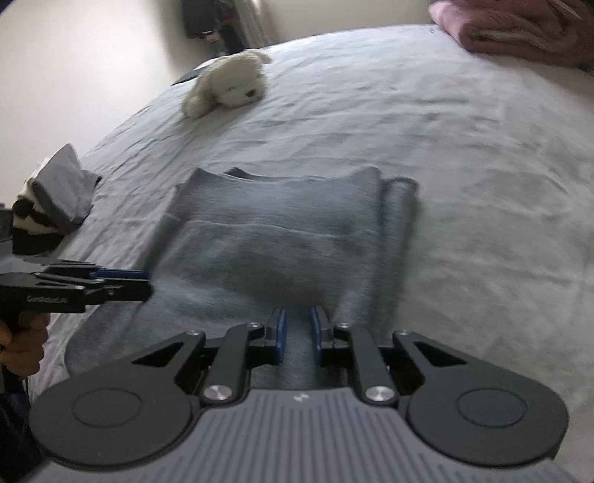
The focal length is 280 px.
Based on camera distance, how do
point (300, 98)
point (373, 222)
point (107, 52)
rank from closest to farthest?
point (373, 222) < point (300, 98) < point (107, 52)

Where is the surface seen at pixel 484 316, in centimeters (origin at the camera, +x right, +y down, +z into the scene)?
(11.3, 4.2, 13.6)

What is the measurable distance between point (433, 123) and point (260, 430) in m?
0.35

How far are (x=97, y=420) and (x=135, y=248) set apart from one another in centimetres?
30.5

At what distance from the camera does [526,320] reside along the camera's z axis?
0.12m

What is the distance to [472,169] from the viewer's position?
0.22m

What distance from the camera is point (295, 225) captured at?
0.20m

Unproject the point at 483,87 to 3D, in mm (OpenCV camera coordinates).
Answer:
(312, -271, 329)

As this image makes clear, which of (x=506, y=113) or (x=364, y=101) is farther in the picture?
(x=364, y=101)

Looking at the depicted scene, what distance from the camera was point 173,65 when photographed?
1758mm

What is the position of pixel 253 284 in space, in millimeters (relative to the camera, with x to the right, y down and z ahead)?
(-32, 26, 189)

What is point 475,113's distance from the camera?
282mm

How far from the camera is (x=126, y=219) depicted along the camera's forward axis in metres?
0.36

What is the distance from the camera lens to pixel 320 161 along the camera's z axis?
0.30 meters

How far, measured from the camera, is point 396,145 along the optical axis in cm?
27.8

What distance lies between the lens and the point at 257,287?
0.19 metres

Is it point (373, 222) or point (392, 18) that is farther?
point (392, 18)

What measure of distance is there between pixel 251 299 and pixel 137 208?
293 mm

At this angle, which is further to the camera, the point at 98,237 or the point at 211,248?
the point at 98,237

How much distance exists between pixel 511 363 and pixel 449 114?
0.31m

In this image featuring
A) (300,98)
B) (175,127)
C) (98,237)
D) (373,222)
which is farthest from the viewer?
(175,127)

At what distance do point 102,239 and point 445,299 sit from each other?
44.0cm

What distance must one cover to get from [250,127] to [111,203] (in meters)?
0.29
